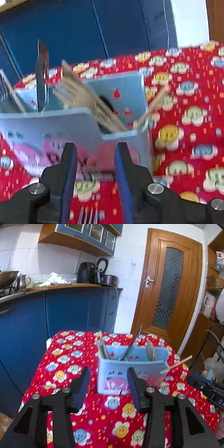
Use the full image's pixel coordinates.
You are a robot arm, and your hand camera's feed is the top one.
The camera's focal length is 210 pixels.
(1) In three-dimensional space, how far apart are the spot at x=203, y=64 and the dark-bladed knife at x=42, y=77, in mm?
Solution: The distance is about 320 millimetres.
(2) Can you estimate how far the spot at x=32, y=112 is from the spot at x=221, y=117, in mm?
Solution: roughly 274 millimetres
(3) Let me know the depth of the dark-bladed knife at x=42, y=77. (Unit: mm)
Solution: Depth: 235 millimetres.
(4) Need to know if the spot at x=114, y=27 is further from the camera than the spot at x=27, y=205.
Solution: yes
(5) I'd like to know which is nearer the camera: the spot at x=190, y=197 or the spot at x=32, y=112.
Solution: The spot at x=190, y=197 is closest.
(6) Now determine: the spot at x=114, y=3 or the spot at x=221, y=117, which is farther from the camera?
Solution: Looks like the spot at x=114, y=3.
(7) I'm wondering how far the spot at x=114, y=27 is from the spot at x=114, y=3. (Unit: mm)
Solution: Just about 138 millimetres.
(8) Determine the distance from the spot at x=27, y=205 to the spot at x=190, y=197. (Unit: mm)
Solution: I get 191 millimetres.
